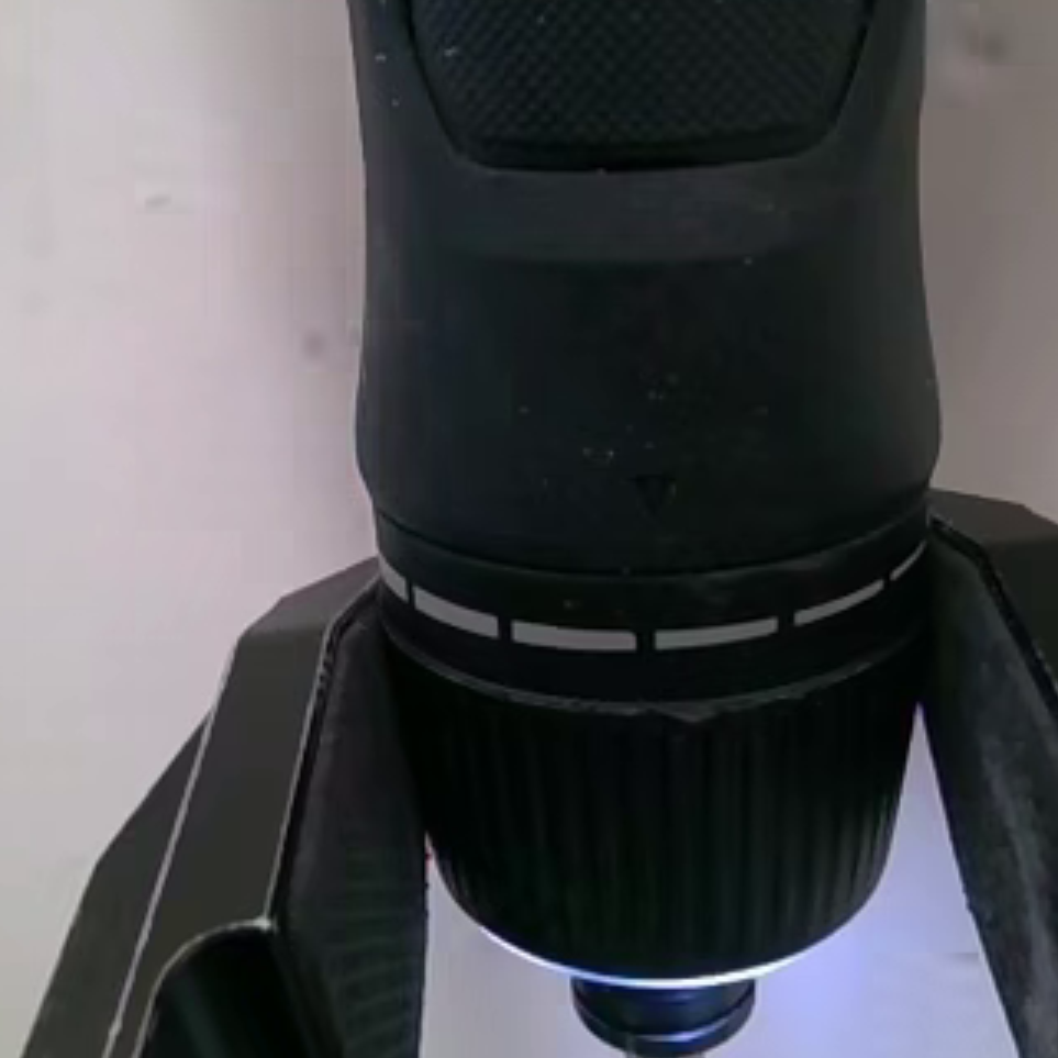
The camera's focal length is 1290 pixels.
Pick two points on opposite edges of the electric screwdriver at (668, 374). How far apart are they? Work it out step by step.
Actual size: about 3.5 cm
Edge pixels: (364, 374), (931, 374)
Size in pixels = 931 - 364 = 567 px
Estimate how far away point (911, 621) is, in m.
0.083
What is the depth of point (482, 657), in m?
0.079
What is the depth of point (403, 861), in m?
0.084
